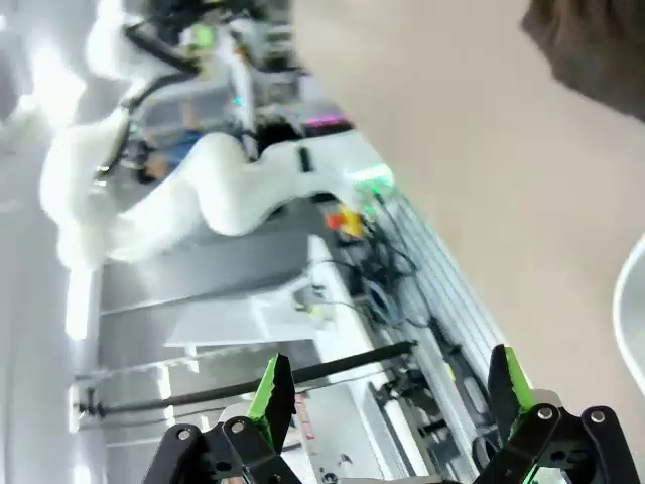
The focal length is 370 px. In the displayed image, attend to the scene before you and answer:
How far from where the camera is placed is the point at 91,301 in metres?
2.864

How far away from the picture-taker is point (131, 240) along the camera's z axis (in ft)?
2.109

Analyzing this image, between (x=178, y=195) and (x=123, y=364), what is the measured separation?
260.1 cm

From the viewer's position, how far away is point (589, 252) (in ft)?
0.665

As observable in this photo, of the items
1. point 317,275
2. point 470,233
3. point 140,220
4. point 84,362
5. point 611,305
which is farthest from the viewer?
point 84,362

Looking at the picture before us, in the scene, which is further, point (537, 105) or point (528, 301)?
point (528, 301)

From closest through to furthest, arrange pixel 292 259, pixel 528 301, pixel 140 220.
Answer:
1. pixel 528 301
2. pixel 140 220
3. pixel 292 259

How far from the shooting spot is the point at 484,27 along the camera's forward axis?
233 mm

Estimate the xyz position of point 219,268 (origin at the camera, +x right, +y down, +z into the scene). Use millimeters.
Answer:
(-899, 140, 3297)

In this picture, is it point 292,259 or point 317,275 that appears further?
point 292,259

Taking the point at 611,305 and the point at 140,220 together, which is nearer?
the point at 611,305

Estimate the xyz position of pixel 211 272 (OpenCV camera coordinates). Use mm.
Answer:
(-967, 176, 3263)

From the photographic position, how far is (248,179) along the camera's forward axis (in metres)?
0.660

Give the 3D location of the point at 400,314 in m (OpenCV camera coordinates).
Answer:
(0.191, 0.139, 0.821)

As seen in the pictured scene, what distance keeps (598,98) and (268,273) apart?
3232mm

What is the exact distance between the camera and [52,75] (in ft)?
8.534

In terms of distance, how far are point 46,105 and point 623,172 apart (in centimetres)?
375.7

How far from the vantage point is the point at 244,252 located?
3413mm

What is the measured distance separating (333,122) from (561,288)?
6.834 ft

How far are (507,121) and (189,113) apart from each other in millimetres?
4643

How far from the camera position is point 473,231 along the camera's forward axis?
12.98 inches

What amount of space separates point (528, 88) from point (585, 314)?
16.8cm

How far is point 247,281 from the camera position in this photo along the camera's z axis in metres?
3.262
